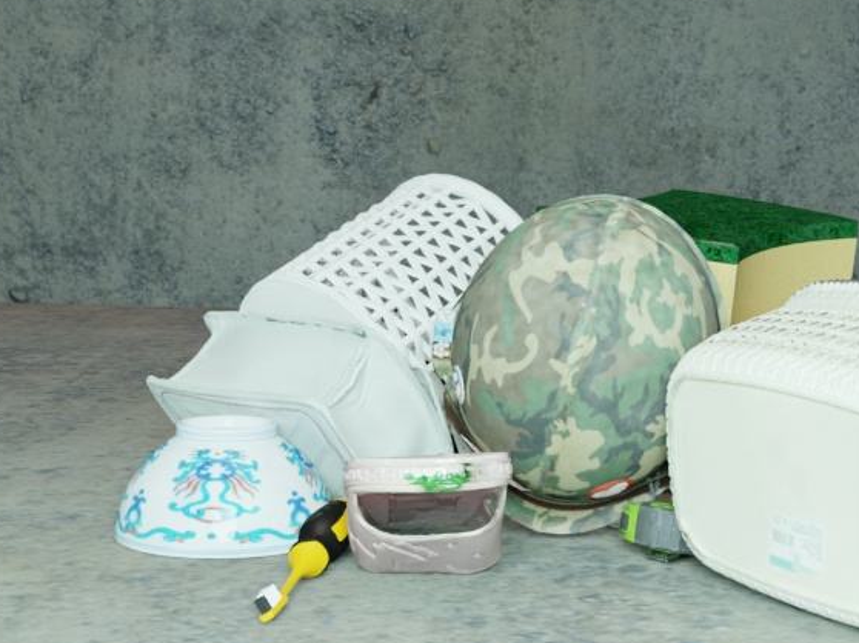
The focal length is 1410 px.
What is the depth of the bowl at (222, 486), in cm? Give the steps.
Opposite edges: (121, 497), (329, 498)
True size parallel to the image plane ≈ 13.7 cm
Size in the image = √((329 - 121)² + (498 - 497)²) = 208 px
Distance from the camera = focal length × true size / size in the image = 1410 × 13.7 / 208 = 92.9 cm
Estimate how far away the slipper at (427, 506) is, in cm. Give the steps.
Opposite edges: (345, 513), (504, 513)
True size parallel to the image plane ≈ 9.6 cm
Size in the image = 504 - 345 = 159 px
Distance from the camera = focal length × true size / size in the image = 1410 × 9.6 / 159 = 85.1 cm
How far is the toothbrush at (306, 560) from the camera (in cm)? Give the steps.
Opposite edges: (254, 603), (345, 516)
True size parallel to the image plane ≈ 7.4 cm
Size in the image = √((345 - 254)² + (603 - 516)²) = 126 px
Distance from the camera = focal length × true size / size in the image = 1410 × 7.4 / 126 = 82.8 cm
